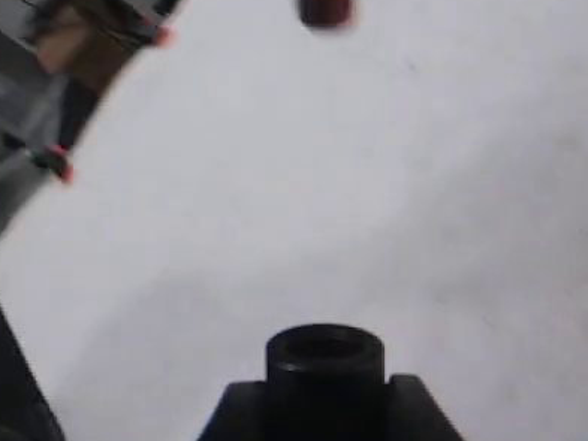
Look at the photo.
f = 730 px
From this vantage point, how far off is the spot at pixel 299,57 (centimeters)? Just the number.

52.7

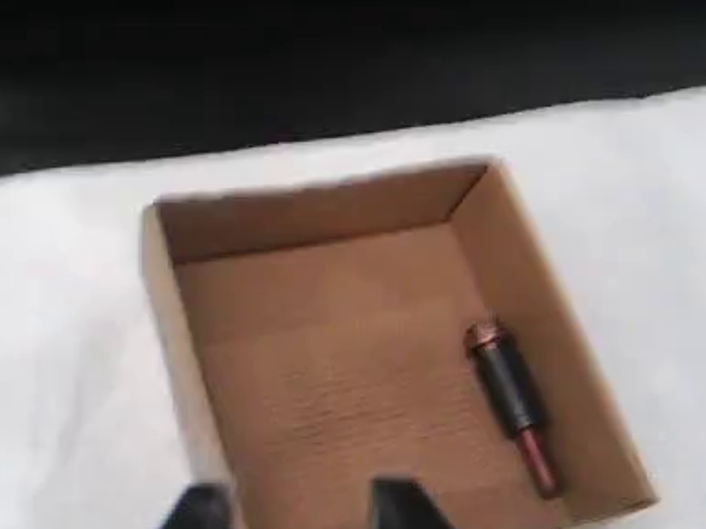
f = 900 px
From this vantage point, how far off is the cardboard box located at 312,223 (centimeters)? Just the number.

35.0

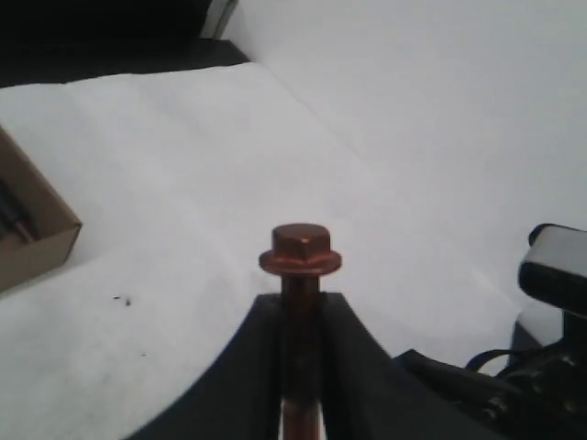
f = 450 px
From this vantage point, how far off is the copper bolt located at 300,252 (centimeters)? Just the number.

10.8

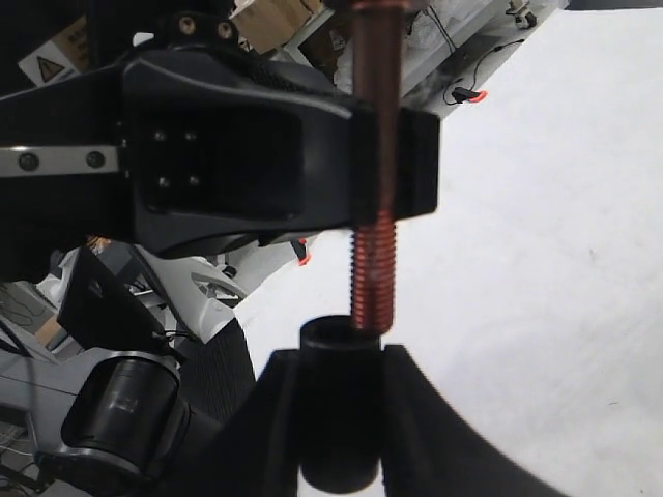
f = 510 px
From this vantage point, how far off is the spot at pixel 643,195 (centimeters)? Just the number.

40.5

